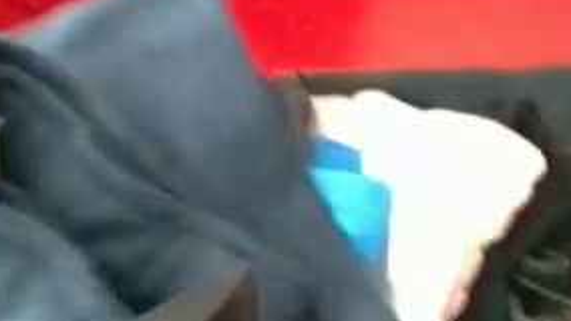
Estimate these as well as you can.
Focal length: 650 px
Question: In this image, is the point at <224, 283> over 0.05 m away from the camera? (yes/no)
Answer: Yes

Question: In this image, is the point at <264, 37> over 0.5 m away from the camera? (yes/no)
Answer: No

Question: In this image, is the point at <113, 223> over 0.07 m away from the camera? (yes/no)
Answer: Yes

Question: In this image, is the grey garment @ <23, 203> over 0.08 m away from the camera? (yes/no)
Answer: Yes

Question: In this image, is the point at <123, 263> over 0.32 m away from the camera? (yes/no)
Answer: No

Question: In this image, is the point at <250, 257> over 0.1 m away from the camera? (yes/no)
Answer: Yes

